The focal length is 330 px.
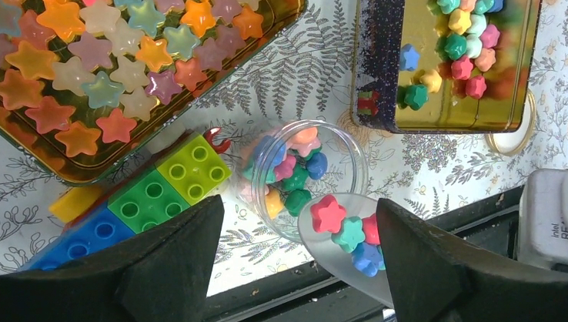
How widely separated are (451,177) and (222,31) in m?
0.290

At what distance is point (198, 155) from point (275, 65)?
102mm

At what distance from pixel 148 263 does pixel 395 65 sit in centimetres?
21.6

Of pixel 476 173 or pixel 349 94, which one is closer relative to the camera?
pixel 349 94

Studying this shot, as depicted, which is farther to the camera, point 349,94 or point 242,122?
point 349,94

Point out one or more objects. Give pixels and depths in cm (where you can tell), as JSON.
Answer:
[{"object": "clear jar", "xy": [345, 140]}, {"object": "patterned worktop", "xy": [313, 60], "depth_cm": 26.7}, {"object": "candies", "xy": [349, 232], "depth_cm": 19.5}, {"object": "clear scoop", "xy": [319, 246]}, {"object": "gold tin", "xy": [446, 102], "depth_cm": 33.4}]

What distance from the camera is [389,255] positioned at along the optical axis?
0.124m

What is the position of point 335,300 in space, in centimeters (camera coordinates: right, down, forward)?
(5.2, 13.7, 32.3)

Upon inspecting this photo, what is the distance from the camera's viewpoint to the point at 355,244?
0.196 metres

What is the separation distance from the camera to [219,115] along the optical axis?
9.60 inches

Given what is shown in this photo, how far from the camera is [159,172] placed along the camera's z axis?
0.618 feet

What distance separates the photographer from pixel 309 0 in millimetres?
257

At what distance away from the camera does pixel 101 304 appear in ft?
0.203

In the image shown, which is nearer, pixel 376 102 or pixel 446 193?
pixel 376 102

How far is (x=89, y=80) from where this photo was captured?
0.200 meters

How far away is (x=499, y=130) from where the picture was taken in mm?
312

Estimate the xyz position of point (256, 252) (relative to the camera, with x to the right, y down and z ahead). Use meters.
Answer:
(-0.022, 0.076, 0.276)

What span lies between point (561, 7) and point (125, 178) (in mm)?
528
